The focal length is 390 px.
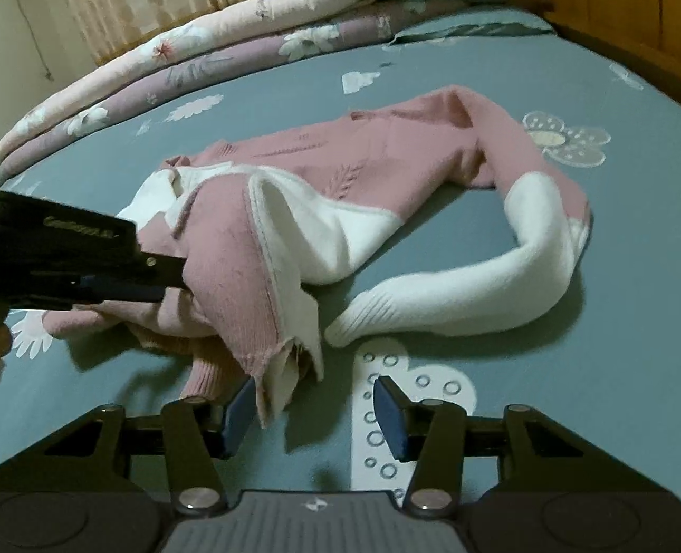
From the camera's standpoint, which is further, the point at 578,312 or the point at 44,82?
the point at 44,82

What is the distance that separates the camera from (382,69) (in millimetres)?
657

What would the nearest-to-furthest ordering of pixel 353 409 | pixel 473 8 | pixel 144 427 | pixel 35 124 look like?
pixel 144 427 < pixel 353 409 < pixel 473 8 < pixel 35 124

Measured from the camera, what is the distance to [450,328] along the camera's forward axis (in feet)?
0.69

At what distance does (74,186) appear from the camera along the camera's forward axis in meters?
0.64

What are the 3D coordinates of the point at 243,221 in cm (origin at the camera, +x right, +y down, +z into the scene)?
(-4.4, -2.6, 17.5)

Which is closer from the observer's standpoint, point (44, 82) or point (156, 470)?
point (156, 470)

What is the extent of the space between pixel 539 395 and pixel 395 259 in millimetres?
136

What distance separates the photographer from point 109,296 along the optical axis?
0.665ft

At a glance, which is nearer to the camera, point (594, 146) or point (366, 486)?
point (366, 486)

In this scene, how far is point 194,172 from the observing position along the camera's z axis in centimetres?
46.2

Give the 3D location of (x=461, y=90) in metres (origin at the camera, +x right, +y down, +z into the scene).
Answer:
(0.121, -0.185, 0.349)

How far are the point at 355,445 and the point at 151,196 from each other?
0.37 meters

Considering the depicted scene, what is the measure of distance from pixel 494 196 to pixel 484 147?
0.147 feet

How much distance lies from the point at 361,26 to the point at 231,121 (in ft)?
1.65

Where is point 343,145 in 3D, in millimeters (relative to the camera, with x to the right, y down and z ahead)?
(4, -146, 422)

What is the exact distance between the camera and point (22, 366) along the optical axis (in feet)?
0.97

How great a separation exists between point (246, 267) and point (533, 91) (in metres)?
0.51

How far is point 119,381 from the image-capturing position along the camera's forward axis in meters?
0.25

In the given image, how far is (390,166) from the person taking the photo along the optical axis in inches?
12.67

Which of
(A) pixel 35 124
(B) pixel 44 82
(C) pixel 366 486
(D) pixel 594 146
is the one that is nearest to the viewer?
(C) pixel 366 486

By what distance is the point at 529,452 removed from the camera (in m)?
0.07

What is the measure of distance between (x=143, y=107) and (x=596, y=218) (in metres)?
1.14
